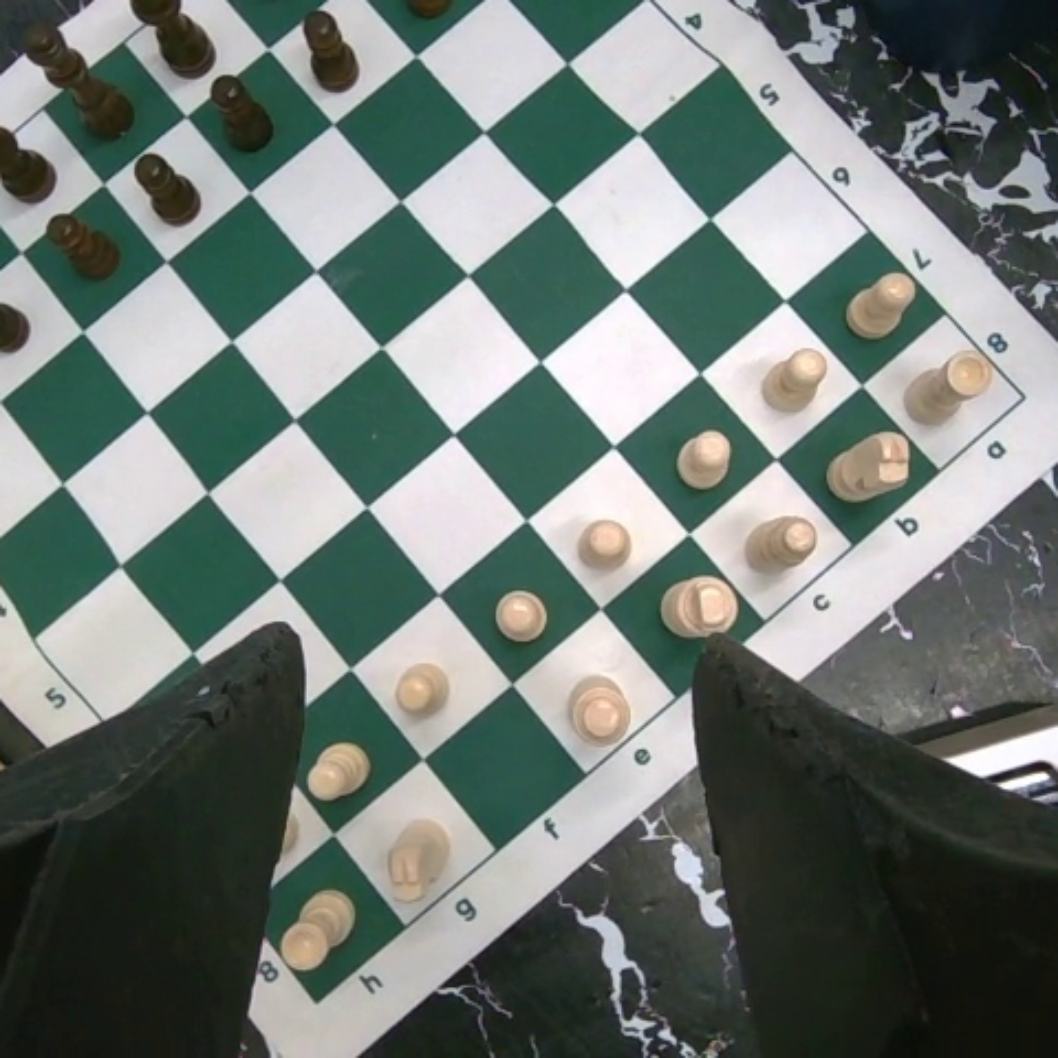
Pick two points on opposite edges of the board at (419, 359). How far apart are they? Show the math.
Physical size ≈ 33.4 cm
Opposite edges: (9, 705), (780, 56)
Size in pixels = √((780 − 9)² + (705 − 56)²) = 1008 px
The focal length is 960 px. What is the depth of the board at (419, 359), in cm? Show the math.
Distance from the camera = focal length × physical size ÷ size in pixels = 960 × 33.4 ÷ 1008 = 31.8 cm
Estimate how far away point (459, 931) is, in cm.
29.8
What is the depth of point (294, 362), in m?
0.317
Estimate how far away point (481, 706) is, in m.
0.304
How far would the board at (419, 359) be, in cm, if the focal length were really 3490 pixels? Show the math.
Distance from the camera = focal length × physical size ÷ size in pixels = 3490 × 33.4 ÷ 1008 = 115.6 cm
